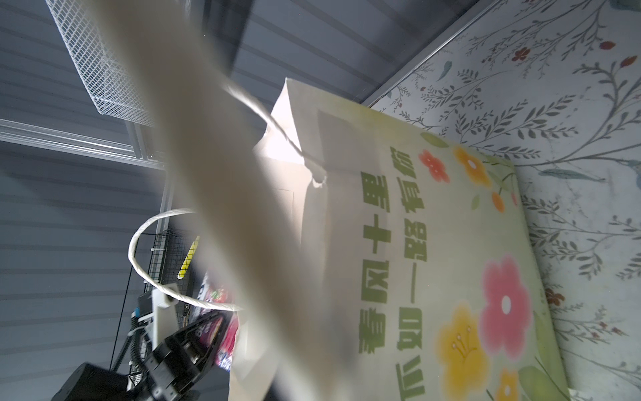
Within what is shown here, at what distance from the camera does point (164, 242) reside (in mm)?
719

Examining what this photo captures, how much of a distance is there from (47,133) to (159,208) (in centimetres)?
33.7

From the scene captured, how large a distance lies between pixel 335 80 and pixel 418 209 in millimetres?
418

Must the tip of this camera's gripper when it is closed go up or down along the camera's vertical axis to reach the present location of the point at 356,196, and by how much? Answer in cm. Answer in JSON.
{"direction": "up", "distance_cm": 5.0}

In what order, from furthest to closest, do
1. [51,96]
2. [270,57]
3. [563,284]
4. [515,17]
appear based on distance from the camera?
[51,96] → [270,57] → [515,17] → [563,284]

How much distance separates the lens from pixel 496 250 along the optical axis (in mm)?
162

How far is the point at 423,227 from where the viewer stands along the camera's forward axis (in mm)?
127

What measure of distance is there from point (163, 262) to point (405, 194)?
2.615 feet

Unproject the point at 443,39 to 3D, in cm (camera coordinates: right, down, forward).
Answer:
(21.1, -22.8, 35.1)

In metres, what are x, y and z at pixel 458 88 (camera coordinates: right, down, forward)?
(0.212, -0.143, 0.319)

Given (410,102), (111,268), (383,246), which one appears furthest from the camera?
(111,268)

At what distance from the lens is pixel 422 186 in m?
0.141

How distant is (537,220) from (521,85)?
0.144 meters

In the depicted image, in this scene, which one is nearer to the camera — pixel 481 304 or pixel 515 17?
pixel 481 304

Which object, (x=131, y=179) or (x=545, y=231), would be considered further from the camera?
(x=131, y=179)

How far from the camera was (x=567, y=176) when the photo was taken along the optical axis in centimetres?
21.7

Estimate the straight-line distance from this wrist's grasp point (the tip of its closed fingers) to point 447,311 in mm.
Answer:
79

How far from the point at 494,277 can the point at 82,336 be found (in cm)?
89.6

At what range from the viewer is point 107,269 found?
2.132 feet

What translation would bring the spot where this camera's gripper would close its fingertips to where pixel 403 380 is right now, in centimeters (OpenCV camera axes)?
(4.2, 2.4, 0.3)

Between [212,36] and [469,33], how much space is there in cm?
39.9

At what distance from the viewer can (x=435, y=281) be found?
120mm

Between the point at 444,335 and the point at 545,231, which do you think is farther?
the point at 545,231

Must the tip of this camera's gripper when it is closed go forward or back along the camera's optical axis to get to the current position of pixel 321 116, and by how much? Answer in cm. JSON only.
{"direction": "forward", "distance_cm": 3.0}

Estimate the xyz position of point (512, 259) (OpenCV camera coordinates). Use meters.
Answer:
(0.157, 0.046, 0.173)

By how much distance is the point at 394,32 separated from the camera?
376 mm

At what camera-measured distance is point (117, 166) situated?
72.3 cm
